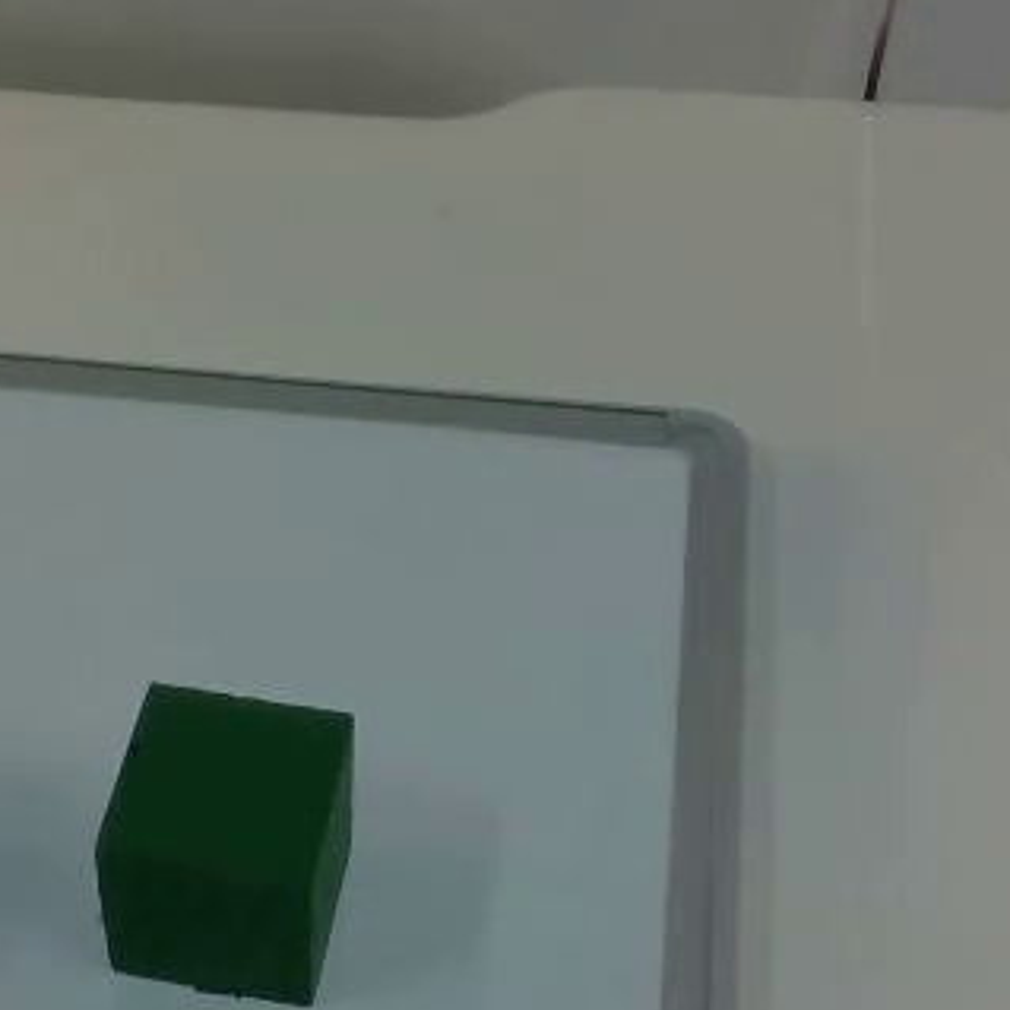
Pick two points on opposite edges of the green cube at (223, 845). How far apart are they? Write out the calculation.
Actual span ~ 6.7 cm
Endpoints: (199, 988), (248, 698)
Span in pixels = sqrt((248 - 199)**2 + (988 - 698)**2) = 294 px
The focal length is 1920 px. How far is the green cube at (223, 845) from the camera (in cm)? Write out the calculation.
Depth = focal length * actual span / span in pixels = 1920 * 6.7 / 294 = 43.8 cm
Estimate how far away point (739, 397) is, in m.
0.58
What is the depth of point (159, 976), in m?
0.44
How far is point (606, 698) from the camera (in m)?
0.50
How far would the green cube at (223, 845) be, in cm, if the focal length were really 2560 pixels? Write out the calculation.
Depth = focal length * actual span / span in pixels = 2560 * 6.7 / 294 = 58.3 cm
